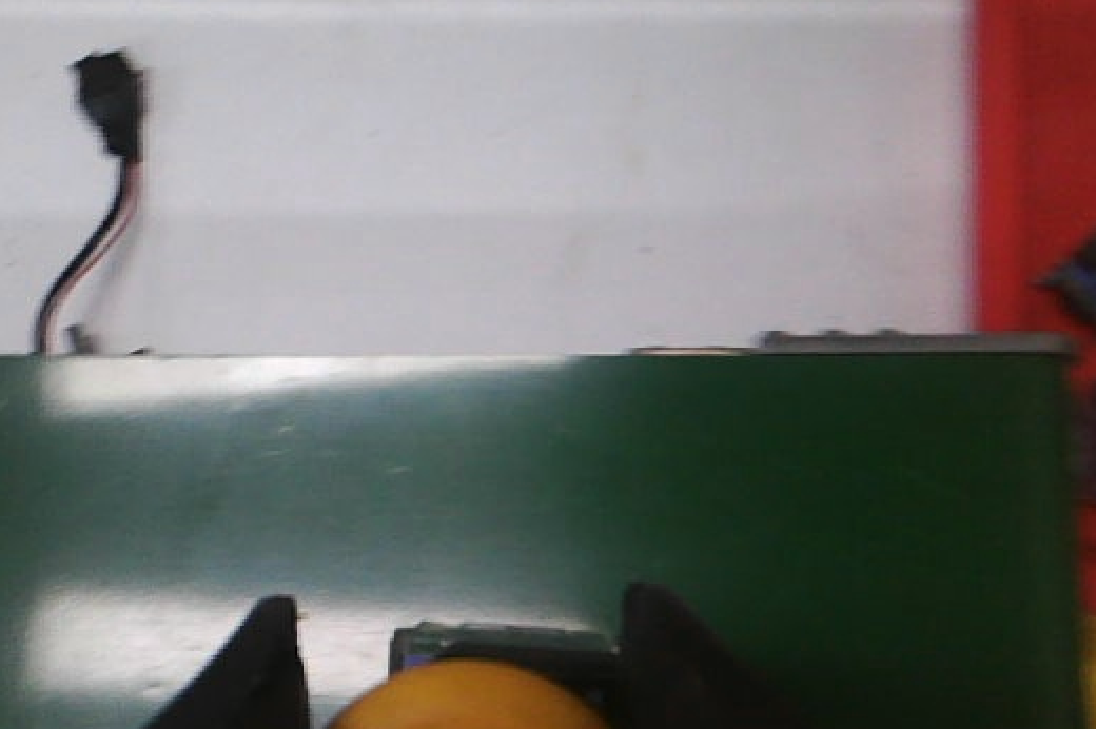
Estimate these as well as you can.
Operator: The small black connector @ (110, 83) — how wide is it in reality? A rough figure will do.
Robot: 2 cm, roughly.
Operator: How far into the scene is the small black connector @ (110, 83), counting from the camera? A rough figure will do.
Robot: I'd say 38 cm.
